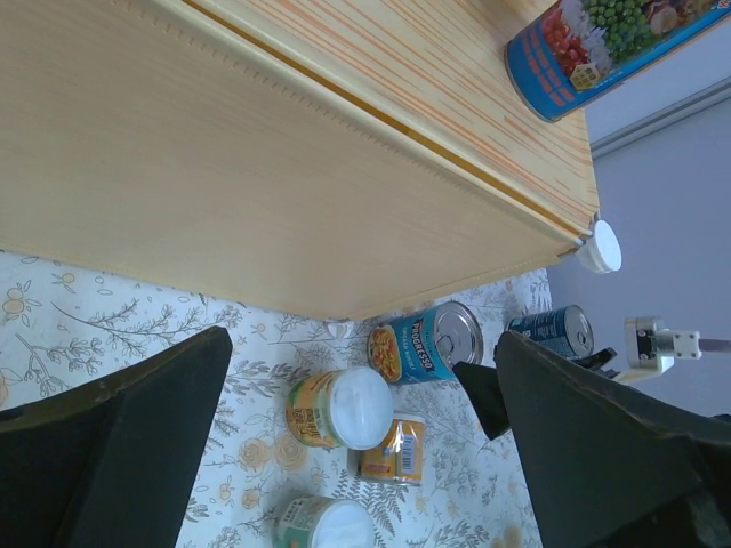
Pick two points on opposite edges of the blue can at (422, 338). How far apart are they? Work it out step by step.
True size ≈ 7.5 cm
Opposite edges: (415, 314), (435, 379)
Apparent size = √((435 − 415)² + (379 − 314)²) = 68 px
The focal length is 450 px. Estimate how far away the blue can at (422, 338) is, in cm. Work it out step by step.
Depth = focal length × true size / apparent size = 450 × 7.5 / 68 = 49.6 cm
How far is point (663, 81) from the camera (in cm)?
75.5
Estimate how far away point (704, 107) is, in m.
0.788
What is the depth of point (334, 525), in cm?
38.3
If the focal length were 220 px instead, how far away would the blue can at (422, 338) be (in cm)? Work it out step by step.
Depth = focal length × true size / apparent size = 220 × 7.5 / 68 = 24.3 cm
